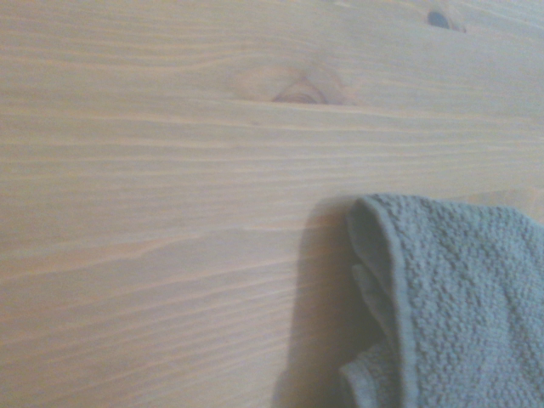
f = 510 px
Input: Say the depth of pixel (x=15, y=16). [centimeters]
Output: 15.7 centimeters
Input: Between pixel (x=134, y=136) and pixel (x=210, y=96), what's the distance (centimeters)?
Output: 3.6 centimeters
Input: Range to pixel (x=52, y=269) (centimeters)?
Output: 15.3 centimeters
